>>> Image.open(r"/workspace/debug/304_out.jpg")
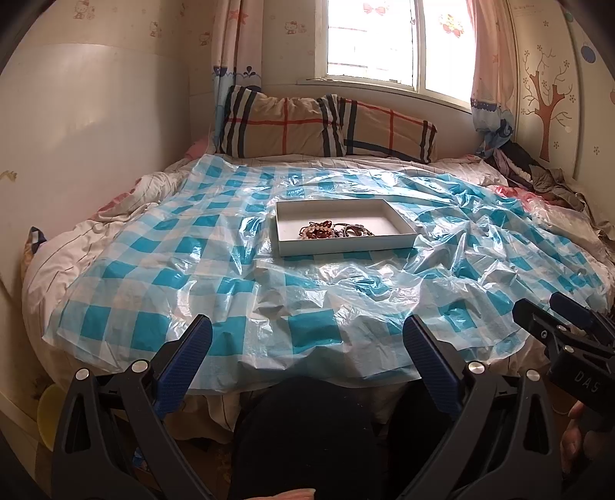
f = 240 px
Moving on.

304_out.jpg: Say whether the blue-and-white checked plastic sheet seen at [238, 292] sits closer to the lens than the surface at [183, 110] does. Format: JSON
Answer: {"estimate": true}
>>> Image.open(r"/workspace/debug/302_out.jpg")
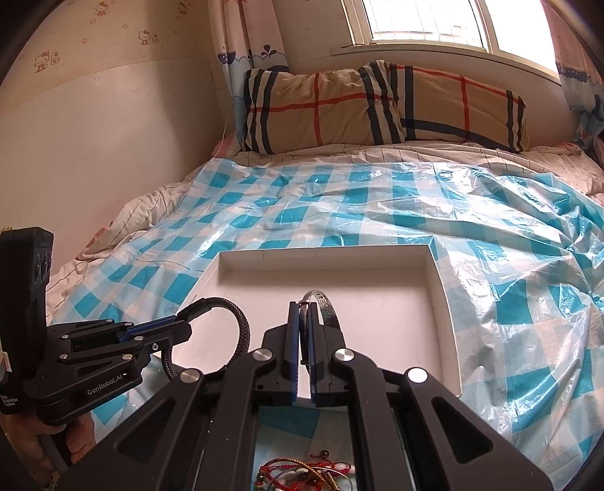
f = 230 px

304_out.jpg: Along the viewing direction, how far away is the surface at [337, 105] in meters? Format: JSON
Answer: {"estimate_m": 1.094}
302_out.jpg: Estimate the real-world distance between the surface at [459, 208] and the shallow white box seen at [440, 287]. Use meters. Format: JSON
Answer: {"estimate_m": 0.248}
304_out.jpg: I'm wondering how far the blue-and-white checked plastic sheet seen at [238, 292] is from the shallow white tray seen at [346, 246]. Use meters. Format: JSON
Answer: {"estimate_m": 0.227}
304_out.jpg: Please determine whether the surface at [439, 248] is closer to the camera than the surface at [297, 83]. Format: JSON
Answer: {"estimate": true}
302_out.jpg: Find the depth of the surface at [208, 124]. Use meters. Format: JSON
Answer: {"estimate_m": 1.015}
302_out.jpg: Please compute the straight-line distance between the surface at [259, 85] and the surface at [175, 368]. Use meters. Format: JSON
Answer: {"estimate_m": 0.989}
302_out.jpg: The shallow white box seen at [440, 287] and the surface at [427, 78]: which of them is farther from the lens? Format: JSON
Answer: {"estimate": "surface at [427, 78]"}
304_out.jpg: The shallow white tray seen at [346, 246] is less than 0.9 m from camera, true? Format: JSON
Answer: {"estimate": true}
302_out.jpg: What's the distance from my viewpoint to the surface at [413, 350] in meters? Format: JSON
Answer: {"estimate_m": 0.191}
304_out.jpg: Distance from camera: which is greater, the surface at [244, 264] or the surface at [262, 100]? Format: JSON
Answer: {"estimate": "surface at [262, 100]"}
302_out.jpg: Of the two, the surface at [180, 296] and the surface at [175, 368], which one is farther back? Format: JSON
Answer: {"estimate": "surface at [180, 296]"}
